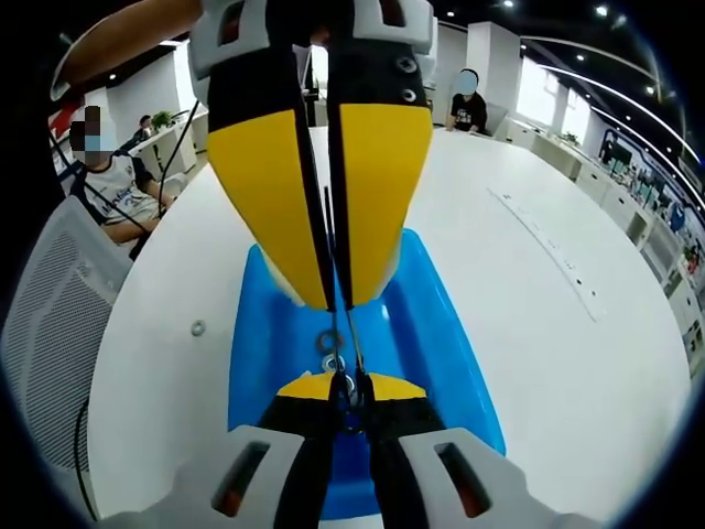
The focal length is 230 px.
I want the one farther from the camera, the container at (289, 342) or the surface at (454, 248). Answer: The surface at (454, 248), it's more distant.
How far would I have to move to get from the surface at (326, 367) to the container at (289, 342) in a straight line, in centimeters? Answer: 3.4 cm
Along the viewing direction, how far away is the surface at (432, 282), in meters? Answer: Roughly 0.138 m from the viewpoint.
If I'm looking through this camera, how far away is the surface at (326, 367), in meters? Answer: It's roughly 0.145 m from the lens.
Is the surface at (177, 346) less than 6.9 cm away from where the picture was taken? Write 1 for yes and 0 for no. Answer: 0
